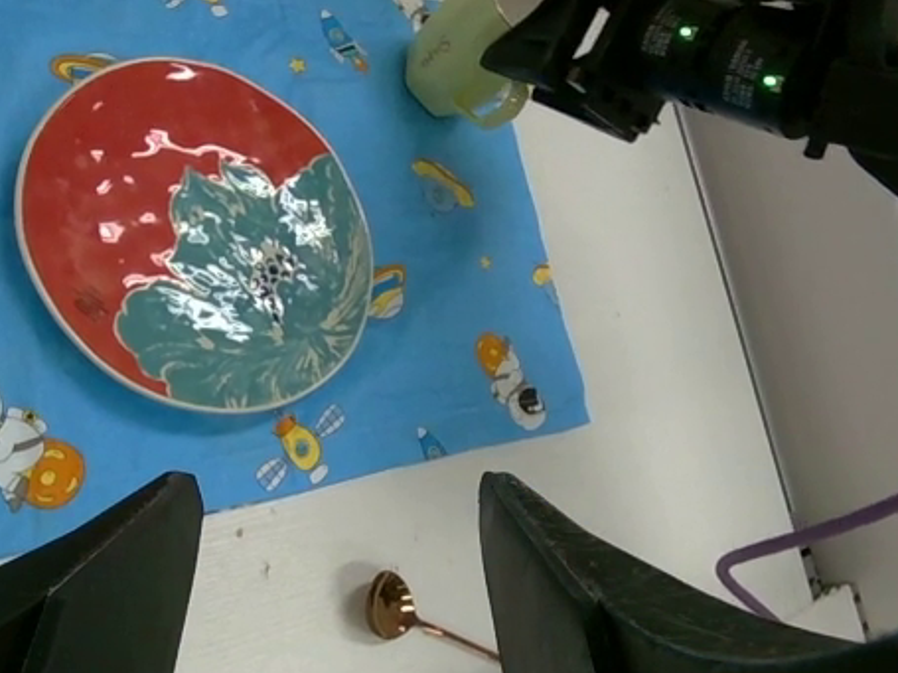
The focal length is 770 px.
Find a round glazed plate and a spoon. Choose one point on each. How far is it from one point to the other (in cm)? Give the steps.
Round glazed plate: at (194, 241), depth ≈ 45.3 cm
Spoon: at (391, 606), depth ≈ 46.3 cm
Difference across the image ≈ 24.6 cm
Depth difference = 46.3 - 45.3 = 1.0 cm
Distance = sqrt(difference across the image^2 + depth difference^2) = sqrt(24.6^2 + 1.0^2) = 24.6 cm
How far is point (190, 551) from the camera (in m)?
0.145
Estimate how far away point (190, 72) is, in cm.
45.8
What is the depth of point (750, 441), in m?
0.746
